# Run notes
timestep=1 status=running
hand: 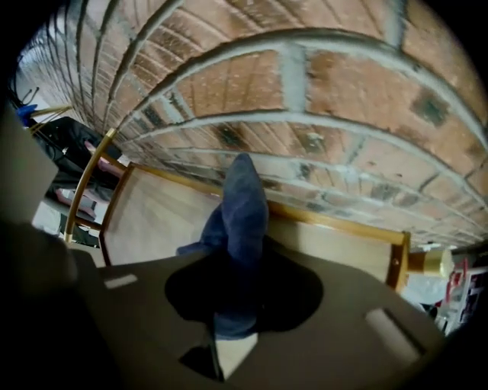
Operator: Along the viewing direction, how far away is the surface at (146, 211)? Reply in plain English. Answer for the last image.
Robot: Looks like 18.5 centimeters.
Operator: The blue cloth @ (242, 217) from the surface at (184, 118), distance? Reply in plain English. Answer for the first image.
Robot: ~15.5 centimeters
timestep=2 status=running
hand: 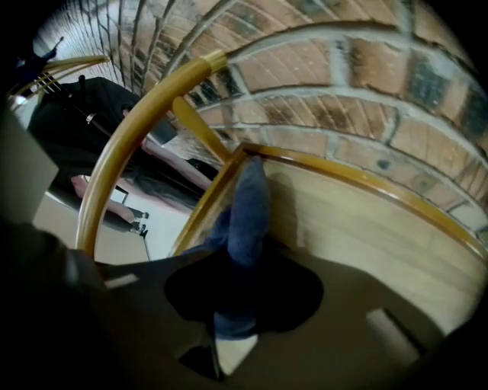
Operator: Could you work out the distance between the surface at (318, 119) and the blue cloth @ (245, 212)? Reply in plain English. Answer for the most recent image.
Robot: It comes to 14.9 centimeters.
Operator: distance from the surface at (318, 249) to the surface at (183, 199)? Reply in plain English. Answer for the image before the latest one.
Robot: Around 18.4 centimeters.
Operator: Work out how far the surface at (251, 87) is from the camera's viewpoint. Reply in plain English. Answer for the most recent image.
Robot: It's about 12.8 centimeters away.
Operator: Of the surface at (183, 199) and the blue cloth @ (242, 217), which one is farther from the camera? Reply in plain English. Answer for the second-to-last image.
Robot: The surface at (183, 199) is the farther one.
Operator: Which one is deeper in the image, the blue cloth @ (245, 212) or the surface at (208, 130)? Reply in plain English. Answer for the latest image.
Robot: The surface at (208, 130) is more distant.
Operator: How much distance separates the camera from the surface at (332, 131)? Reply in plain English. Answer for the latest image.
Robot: Somewhere near 12.0 centimeters.
